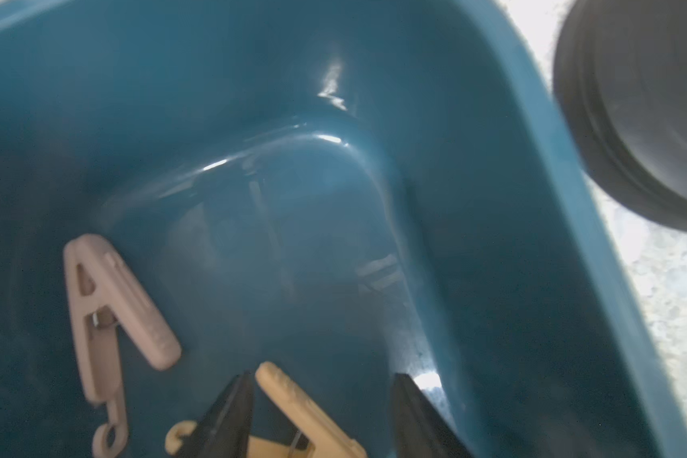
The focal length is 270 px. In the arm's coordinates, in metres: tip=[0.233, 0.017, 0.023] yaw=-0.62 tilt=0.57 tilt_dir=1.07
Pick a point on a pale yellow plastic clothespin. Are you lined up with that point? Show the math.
Pale yellow plastic clothespin: pixel (305, 414)
Where the gripper would land: (324, 371)
Gap right in the picture ≈ -0.006 m
Gap up in the picture ≈ -0.010 m
Picture right, in the arm's axes = (cos(yaw), sin(yaw)) = (cos(-0.62), sin(-0.62)) = (0.814, -0.581)
Picture up, in the arm's axes = (-sin(yaw), cos(yaw)) = (0.581, 0.814)
Move = gap right · picture right + gap up · picture up = -0.006 · (0.814, -0.581) + (-0.010) · (0.581, 0.814) = (-0.011, -0.005) m
New position = tip + move = (0.233, 0.017) + (-0.011, -0.005) = (0.222, 0.012) m
Length of the move = √((-0.011)² + (-0.005)²) = 0.012 m
Lined up (within 0.02 m)? 0.012 < 0.02, so yes
